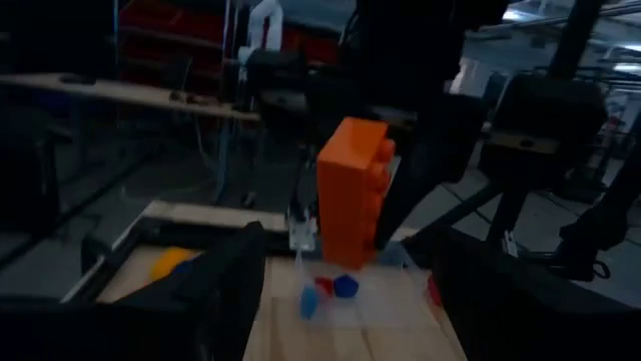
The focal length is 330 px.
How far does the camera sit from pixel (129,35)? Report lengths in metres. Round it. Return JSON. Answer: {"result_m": 3.6}
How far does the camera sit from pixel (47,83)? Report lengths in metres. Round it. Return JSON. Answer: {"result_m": 2.3}
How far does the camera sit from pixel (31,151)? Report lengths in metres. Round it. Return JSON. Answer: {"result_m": 1.8}
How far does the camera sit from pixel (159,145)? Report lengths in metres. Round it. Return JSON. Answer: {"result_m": 3.4}
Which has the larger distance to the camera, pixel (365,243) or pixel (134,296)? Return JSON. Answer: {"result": "pixel (365,243)"}
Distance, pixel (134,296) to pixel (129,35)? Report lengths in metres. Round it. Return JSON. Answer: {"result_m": 4.4}
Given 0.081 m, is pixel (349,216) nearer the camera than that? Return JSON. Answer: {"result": false}
